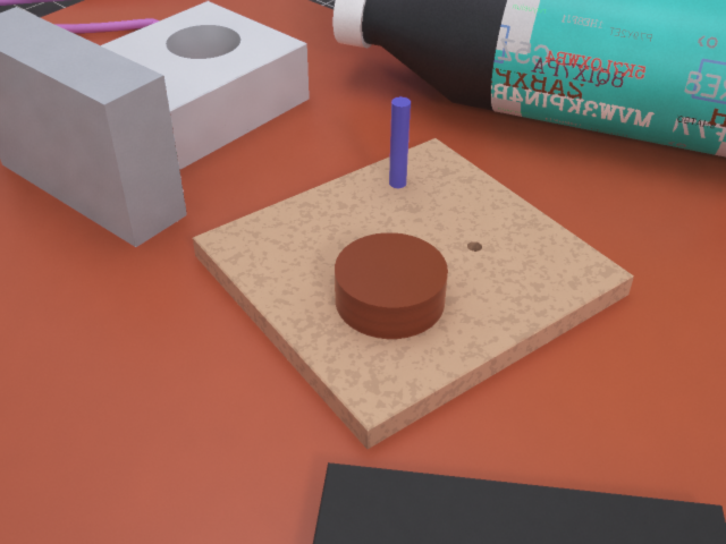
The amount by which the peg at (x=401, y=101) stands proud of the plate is 0.035 meters.
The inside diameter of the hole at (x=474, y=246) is 0.005 meters.
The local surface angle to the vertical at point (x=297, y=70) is 0°.
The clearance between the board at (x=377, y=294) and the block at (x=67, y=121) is 0.020 meters.
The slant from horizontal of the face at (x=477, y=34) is 66°.
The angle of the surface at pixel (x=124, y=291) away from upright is 90°.
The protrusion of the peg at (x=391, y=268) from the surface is 0.014 meters.
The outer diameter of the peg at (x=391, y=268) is 0.036 meters.
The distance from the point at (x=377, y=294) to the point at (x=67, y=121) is 0.126 meters.
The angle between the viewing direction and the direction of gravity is 48°.
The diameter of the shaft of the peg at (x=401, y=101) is 0.007 meters.
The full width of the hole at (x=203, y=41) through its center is 0.033 meters.
